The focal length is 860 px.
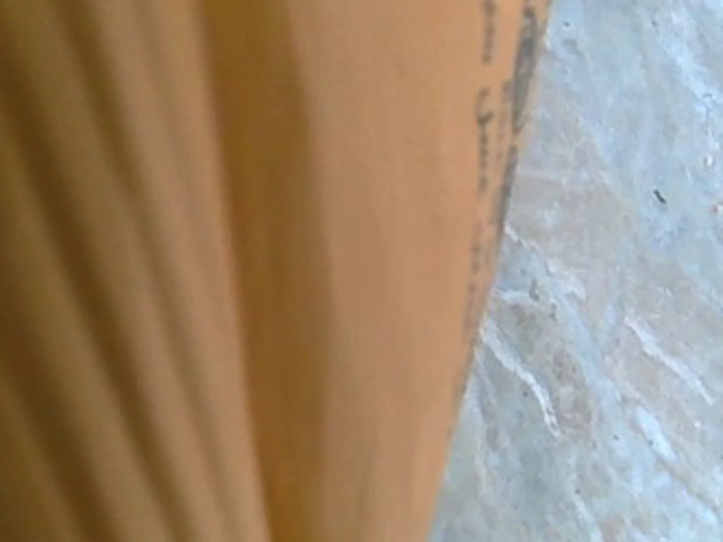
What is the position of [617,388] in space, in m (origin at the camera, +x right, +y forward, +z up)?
(0.125, 0.434, -0.058)

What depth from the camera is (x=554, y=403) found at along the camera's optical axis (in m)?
0.405

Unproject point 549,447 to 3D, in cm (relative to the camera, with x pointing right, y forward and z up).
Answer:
(8.5, 39.7, -8.0)

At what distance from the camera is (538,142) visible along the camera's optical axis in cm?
43.9

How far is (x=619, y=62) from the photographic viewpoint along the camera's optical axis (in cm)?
49.5

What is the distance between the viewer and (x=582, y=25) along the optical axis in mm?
482

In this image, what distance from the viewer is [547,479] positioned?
392mm

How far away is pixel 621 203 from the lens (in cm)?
46.8

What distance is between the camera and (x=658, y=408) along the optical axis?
450 mm

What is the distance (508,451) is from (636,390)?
0.097 m

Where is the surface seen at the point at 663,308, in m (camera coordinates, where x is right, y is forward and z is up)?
(0.159, 0.469, -0.020)

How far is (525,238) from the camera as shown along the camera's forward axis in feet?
1.372

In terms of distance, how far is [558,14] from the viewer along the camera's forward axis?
47.2cm
